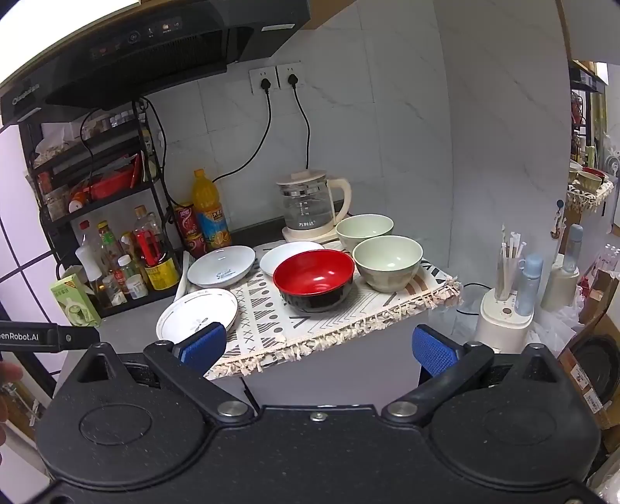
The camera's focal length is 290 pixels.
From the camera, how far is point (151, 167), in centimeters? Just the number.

63.4

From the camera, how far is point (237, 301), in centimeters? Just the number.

59.7

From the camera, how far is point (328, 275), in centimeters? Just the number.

62.7

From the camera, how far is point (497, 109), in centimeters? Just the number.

77.7

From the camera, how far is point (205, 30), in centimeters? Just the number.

36.2

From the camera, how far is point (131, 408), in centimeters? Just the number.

4.8

